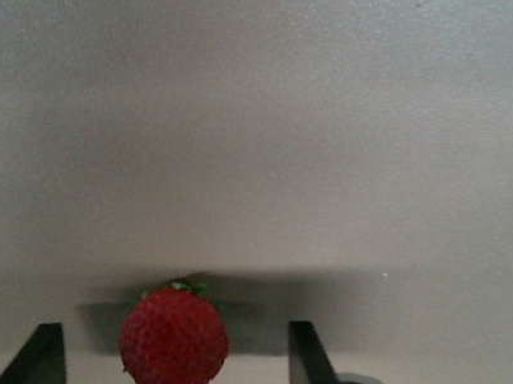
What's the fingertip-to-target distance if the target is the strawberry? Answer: 32mm.
